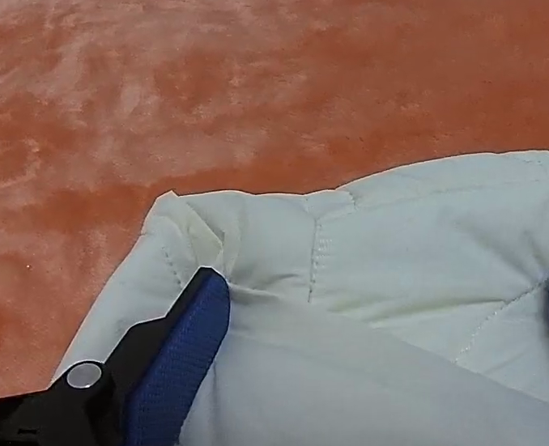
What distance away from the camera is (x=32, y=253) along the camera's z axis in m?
0.14

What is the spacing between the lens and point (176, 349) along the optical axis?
92 mm

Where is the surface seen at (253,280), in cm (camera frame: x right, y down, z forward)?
(-0.5, 1.4, 12.1)

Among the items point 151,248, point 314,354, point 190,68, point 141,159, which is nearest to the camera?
point 314,354

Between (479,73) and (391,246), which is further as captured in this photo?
(479,73)

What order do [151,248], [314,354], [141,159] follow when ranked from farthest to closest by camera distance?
[141,159]
[151,248]
[314,354]

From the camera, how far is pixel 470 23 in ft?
0.56

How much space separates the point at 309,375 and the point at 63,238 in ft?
0.27

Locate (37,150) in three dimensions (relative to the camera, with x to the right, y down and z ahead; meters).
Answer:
(-0.085, -0.022, 0.163)

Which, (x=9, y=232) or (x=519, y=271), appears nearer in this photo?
(x=519, y=271)

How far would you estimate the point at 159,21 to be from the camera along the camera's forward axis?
0.20 m

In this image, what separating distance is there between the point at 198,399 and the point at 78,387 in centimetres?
3.2

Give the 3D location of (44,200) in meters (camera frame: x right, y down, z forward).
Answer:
(-0.075, -0.005, 0.150)

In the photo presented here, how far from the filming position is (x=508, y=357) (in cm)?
9.8

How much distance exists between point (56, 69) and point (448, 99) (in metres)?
0.16

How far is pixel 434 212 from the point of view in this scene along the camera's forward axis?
11.8cm

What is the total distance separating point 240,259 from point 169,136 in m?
0.06

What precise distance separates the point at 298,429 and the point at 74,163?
110 millimetres

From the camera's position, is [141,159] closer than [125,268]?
No

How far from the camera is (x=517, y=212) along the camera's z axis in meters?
0.11

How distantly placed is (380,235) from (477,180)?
30 millimetres

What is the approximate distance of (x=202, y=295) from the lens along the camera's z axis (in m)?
0.11

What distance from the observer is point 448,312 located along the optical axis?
107mm
